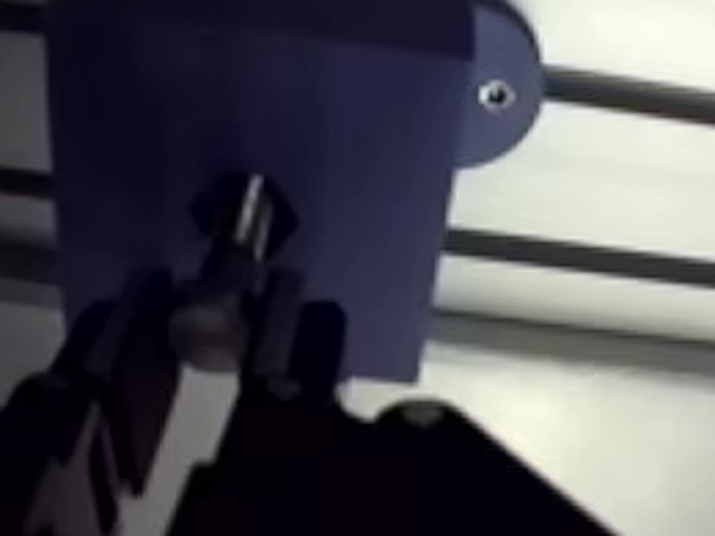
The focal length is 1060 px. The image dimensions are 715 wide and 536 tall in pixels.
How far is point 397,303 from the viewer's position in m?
0.20

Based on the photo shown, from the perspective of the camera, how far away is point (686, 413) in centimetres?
29.7

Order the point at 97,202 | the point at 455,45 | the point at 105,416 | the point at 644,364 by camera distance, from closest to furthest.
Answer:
the point at 105,416 < the point at 455,45 < the point at 97,202 < the point at 644,364

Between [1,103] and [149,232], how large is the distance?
0.10 m

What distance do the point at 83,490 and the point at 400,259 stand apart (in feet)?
0.27

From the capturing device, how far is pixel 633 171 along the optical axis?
0.858ft

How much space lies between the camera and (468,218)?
27.3cm

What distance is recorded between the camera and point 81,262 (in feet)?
0.66

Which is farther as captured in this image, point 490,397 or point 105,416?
point 490,397

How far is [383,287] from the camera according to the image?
19.9 centimetres

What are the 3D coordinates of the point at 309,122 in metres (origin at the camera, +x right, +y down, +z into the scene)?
(-0.008, -0.025, 0.179)

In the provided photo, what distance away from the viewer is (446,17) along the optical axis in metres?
0.18

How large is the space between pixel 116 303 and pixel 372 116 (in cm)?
5.3

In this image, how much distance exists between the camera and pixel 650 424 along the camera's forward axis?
0.30 metres

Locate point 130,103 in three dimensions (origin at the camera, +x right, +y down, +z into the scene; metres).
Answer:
(-0.040, -0.028, 0.179)

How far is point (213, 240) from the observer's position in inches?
7.36

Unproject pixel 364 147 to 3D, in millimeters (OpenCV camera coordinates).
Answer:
(1, -21, 181)

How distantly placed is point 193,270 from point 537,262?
11.5 cm

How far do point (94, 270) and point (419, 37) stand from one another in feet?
0.26

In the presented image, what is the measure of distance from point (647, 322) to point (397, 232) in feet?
0.42

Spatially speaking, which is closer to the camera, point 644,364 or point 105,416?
point 105,416

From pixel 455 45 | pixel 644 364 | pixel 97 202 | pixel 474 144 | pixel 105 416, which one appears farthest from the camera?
pixel 644 364

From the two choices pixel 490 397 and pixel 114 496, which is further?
pixel 490 397
